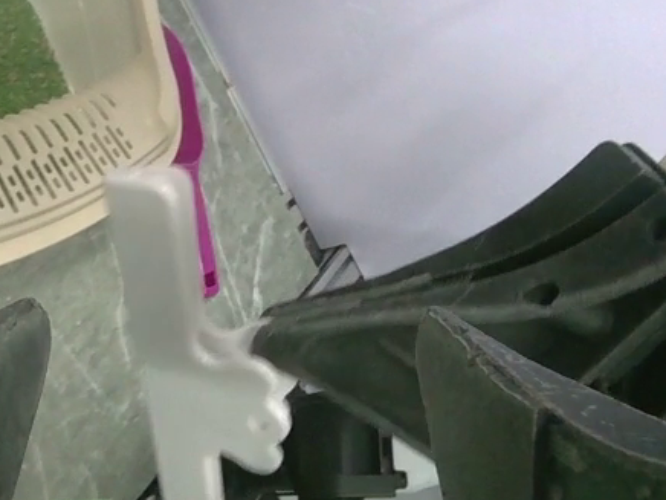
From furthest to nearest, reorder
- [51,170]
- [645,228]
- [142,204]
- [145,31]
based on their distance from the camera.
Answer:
[145,31] > [51,170] > [645,228] > [142,204]

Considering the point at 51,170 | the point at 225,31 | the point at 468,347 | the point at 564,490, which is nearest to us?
the point at 564,490

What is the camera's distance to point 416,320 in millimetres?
185

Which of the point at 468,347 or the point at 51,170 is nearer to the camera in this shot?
the point at 468,347

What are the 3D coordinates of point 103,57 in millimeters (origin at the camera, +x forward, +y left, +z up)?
(468, 170, 142)

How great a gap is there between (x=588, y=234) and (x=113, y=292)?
1.266ft

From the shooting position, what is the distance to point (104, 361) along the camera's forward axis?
1.544ft

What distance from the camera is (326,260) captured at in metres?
0.756

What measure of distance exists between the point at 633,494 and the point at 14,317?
0.107 meters

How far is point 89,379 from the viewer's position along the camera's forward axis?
1.500 ft

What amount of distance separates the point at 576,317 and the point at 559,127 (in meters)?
0.488

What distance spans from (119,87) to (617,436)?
0.407 meters

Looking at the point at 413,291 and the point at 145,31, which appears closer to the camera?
the point at 413,291

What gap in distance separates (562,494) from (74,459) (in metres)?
0.422

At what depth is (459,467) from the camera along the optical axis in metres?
0.120

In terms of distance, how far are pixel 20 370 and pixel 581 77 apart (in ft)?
1.885

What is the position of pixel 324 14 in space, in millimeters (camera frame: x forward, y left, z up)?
(652, 10, 234)

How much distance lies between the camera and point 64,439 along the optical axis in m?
0.431

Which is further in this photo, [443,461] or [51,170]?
[51,170]

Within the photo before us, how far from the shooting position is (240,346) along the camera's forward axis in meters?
0.186

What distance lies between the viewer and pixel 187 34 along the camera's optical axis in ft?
2.058

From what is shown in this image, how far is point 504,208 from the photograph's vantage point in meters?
0.688

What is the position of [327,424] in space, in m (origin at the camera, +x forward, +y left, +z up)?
(0.476, 0.005, -0.124)
